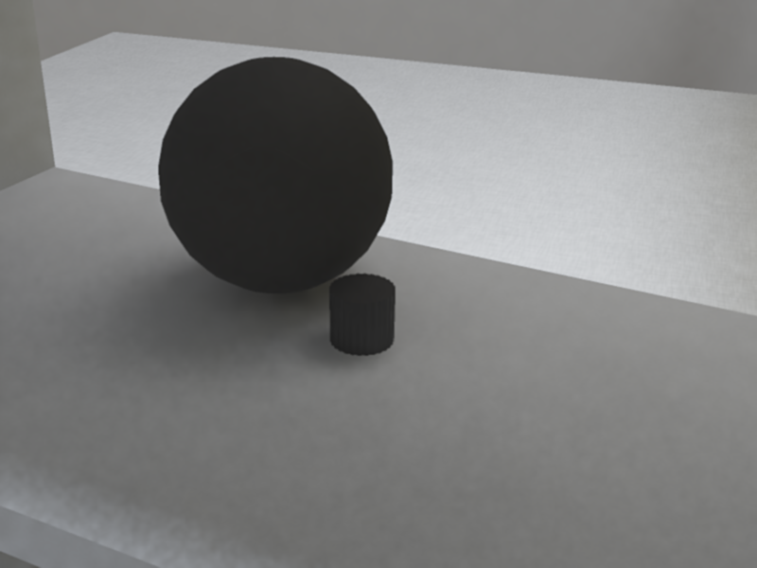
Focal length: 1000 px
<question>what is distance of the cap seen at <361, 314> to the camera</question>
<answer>10.1 in.</answer>
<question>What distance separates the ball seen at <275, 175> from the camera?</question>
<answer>9.9 in.</answer>
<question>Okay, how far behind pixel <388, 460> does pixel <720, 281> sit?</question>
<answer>24.0 in.</answer>
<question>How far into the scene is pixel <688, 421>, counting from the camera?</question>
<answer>9.4 in.</answer>
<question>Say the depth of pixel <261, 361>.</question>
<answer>10.2 in.</answer>
